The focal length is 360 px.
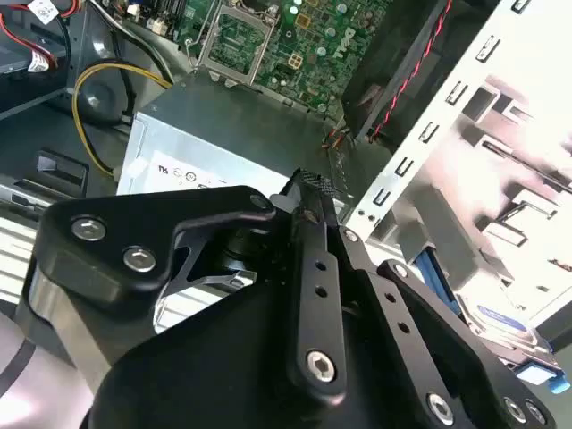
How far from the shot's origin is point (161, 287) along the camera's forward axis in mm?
73

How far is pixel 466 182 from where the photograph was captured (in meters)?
0.378

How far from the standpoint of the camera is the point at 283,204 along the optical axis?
0.138 meters

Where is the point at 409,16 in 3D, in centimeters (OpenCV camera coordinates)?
(7.3, -11.5, 20.6)

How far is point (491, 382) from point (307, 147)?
213 millimetres

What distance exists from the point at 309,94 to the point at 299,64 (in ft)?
0.091

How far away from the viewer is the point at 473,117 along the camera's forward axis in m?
0.308

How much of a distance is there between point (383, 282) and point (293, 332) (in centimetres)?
4.3

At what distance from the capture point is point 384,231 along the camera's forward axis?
0.370 m

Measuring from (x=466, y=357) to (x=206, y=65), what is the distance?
11.00 inches

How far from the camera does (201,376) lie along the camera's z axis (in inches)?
2.43

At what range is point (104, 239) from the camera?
0.244 feet

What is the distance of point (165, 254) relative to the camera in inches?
3.10

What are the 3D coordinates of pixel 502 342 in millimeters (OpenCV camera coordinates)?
(185, 111, 297)

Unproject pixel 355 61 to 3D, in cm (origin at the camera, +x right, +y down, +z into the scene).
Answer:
(6.2, -13.2, 30.8)

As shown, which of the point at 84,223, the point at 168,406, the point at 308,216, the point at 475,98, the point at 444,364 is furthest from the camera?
the point at 475,98

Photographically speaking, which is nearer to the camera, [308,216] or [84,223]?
[84,223]

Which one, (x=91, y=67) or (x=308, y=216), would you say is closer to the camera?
(x=308, y=216)

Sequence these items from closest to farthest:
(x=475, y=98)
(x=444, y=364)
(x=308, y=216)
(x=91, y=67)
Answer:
(x=444, y=364), (x=308, y=216), (x=91, y=67), (x=475, y=98)

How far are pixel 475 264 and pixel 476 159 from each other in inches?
5.58

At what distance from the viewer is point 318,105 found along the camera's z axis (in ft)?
1.084

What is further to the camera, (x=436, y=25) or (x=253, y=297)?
(x=436, y=25)

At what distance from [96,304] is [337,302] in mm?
53
